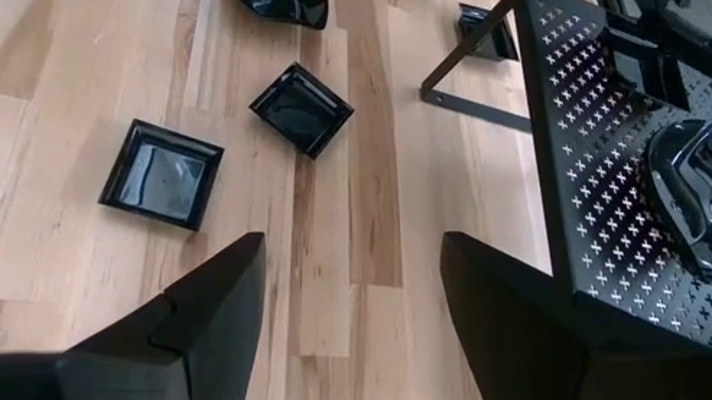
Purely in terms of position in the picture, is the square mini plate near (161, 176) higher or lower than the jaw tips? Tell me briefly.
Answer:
In the picture, the square mini plate near (161, 176) appears higher than the jaw tips.
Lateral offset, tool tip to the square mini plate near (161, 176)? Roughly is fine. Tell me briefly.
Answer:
From here, 4 inches left.
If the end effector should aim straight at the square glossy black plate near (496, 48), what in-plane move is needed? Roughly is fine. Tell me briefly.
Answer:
7 inches right and 0 inches up.
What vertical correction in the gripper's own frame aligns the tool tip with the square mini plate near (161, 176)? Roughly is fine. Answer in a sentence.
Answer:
The gripper should go 2 inches down.
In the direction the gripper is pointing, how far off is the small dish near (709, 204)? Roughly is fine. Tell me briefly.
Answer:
About 5 inches.
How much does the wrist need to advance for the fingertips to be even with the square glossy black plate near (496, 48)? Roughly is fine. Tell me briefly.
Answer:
Looks like 16 inches.
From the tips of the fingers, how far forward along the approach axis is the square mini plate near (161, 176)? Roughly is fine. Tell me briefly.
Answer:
Approx. 7 inches.
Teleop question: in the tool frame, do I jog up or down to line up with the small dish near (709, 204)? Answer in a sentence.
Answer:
You'd move down.
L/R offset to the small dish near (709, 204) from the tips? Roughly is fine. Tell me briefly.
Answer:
Just about 8 inches right.
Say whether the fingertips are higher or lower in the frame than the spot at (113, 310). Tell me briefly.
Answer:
The fingertips are higher in the frame.
